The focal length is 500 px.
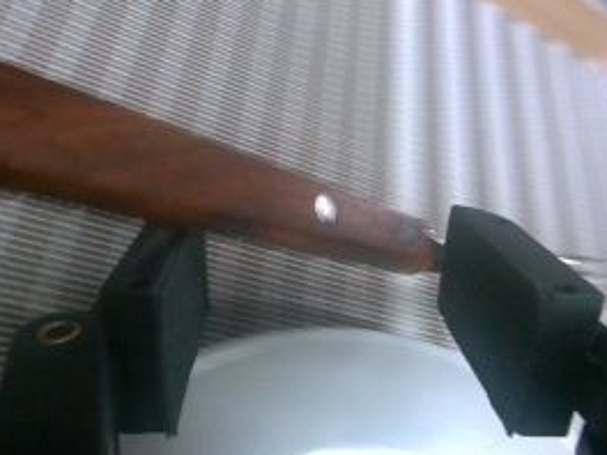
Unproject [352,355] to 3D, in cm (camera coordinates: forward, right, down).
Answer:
(11.6, 1.1, 2.9)

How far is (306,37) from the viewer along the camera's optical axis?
170 millimetres

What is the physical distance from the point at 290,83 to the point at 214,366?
10.1 centimetres

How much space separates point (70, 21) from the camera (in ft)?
0.436

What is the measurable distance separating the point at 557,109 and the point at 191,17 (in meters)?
0.161

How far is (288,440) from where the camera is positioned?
0.364ft

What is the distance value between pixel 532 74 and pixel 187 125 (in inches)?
6.39

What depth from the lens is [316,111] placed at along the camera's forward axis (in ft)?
0.524

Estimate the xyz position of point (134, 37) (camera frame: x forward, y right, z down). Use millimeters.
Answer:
(140, -48, -54)

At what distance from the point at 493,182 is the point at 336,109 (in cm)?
6.6

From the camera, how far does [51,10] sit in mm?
132

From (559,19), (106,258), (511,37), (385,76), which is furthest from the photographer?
(559,19)

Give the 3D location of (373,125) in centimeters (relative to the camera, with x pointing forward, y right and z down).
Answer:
(16.9, 2.3, -3.4)

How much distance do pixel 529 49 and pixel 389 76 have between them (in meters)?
0.090

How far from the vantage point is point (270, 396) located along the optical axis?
10.8 centimetres

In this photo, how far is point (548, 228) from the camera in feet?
0.621

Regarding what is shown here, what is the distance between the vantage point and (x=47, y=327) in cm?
6.6

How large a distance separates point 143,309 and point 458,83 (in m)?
0.167

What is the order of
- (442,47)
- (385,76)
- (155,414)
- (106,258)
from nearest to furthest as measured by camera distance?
1. (155,414)
2. (106,258)
3. (385,76)
4. (442,47)

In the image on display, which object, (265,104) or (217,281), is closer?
(217,281)

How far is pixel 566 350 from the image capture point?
0.247 ft

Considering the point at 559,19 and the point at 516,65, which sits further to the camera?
the point at 559,19

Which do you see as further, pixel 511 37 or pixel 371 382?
pixel 511 37
